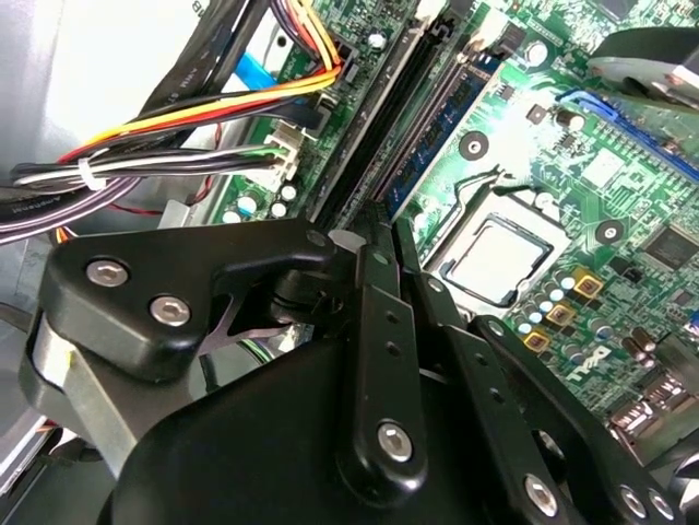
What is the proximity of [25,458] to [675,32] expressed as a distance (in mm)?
248

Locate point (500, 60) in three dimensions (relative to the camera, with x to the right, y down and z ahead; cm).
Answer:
(5.2, -6.7, 14.5)

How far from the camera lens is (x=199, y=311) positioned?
77mm

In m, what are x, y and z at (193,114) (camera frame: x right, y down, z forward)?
(-0.043, -0.041, 0.121)

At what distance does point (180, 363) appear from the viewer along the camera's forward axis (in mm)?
73

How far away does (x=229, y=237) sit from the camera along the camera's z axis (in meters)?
0.101

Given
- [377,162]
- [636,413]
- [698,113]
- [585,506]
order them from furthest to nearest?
1. [636,413]
2. [377,162]
3. [698,113]
4. [585,506]

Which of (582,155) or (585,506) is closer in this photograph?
(585,506)

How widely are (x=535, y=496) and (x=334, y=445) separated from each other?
1.26 inches

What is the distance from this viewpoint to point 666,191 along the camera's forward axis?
18.1cm

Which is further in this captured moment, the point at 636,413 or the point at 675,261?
the point at 636,413

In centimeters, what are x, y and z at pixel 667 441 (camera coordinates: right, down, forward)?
(14.6, 8.3, 19.5)

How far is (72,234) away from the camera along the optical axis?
0.173 metres

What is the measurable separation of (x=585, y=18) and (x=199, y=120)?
5.43 inches

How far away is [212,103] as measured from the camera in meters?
0.121

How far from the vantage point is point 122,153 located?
0.125m

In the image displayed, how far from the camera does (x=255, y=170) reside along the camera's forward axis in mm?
147

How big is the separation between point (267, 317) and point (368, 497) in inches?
2.51

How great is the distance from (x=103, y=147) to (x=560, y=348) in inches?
8.63

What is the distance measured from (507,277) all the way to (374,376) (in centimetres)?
13.8

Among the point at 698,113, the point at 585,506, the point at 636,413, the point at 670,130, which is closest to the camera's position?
the point at 585,506

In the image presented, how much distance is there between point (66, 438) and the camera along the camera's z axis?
0.171m
